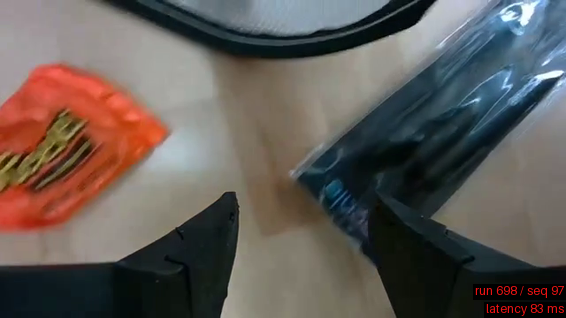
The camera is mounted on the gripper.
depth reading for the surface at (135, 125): 0.127 m
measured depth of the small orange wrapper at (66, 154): 0.117 m
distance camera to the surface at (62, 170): 0.117 m
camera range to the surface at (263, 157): 0.138 m
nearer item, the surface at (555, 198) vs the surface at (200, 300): The surface at (200, 300)
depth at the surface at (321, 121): 0.141 m
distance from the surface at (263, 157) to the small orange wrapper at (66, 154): 0.083 m
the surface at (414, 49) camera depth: 0.146 m
